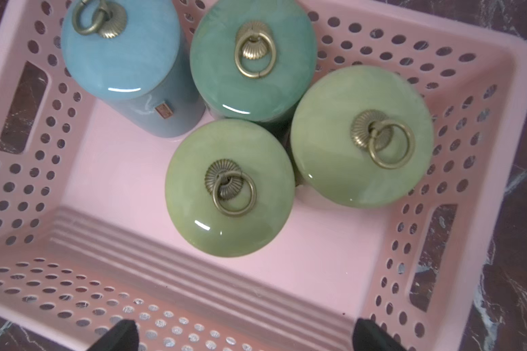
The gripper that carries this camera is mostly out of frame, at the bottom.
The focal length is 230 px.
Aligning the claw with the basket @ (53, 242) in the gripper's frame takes 198 millimetres left and 54 millimetres down.
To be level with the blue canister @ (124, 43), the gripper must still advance 103 millimetres.
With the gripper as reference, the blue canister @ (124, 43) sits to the left.
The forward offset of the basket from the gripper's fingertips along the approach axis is 129 millimetres.
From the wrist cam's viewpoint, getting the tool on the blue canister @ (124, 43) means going up.
